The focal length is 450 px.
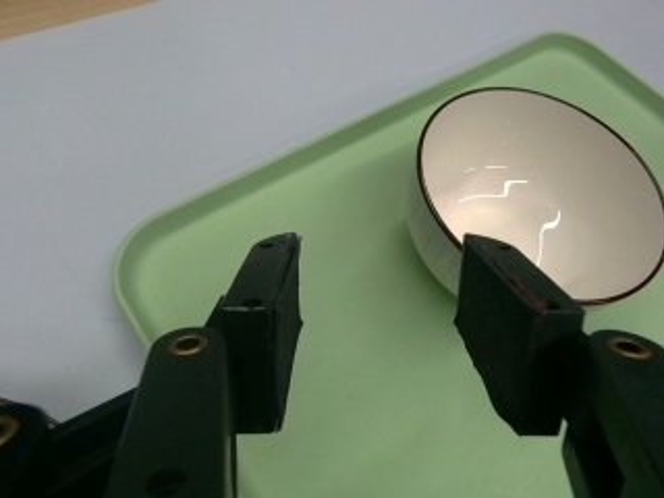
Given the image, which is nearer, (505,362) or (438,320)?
(505,362)

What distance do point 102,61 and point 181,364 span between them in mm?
286

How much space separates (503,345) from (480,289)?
13 mm

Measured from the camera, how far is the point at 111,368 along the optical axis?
0.646 feet

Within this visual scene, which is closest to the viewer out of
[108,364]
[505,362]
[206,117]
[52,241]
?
[505,362]

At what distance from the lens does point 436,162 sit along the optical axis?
0.768 feet

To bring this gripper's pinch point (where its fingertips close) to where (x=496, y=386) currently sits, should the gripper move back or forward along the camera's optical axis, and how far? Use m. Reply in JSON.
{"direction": "back", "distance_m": 0.028}

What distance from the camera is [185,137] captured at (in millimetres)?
265

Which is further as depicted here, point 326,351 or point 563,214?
point 563,214

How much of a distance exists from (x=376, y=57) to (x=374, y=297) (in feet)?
0.629

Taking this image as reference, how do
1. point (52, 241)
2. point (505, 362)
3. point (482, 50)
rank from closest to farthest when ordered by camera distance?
point (505, 362)
point (52, 241)
point (482, 50)

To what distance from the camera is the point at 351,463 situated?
190mm

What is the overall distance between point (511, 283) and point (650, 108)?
0.340 meters

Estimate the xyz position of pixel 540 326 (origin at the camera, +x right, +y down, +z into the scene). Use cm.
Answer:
(3.4, 1.3, 7.2)

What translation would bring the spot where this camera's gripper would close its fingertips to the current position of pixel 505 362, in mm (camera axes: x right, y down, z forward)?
(21, 13, -32)

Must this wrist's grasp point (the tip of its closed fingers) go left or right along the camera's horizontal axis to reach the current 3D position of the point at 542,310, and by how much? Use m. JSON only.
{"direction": "right", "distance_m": 0.023}

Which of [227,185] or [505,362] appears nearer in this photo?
[505,362]

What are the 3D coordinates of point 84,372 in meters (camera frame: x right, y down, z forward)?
(-0.107, 0.053, 0.194)

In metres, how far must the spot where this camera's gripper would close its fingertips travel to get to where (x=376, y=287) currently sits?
0.121

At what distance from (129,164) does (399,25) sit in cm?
23.1

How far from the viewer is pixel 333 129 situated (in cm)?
26.8

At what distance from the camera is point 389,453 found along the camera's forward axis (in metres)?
0.195

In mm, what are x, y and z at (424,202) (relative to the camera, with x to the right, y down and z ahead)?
(38, -19, 183)

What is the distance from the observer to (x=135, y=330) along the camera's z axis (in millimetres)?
196

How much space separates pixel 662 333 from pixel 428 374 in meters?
0.139

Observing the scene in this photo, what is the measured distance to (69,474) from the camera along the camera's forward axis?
0.060m

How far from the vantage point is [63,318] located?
0.204 metres
